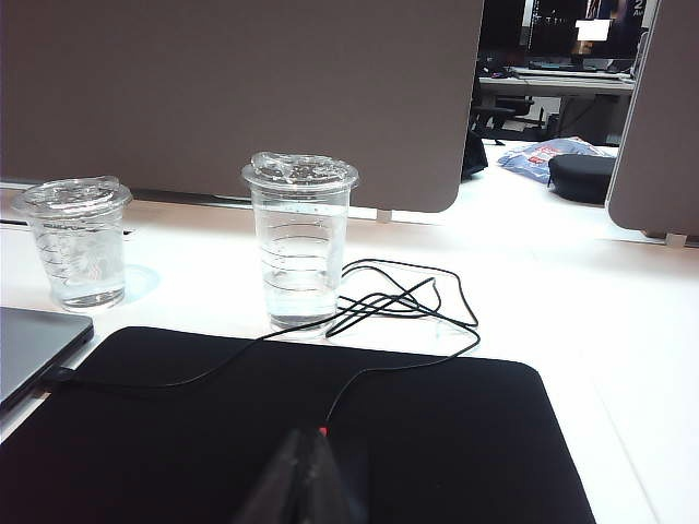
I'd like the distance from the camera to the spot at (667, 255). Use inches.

Around 25.4 inches.

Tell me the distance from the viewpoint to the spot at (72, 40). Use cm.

66.7 centimeters.

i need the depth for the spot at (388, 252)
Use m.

The depth is 0.621 meters.

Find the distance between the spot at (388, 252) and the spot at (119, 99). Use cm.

Around 43.3 centimeters.

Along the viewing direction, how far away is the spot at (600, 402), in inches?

I'd estimate 14.9 inches.

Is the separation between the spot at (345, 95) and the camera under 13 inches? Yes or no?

no

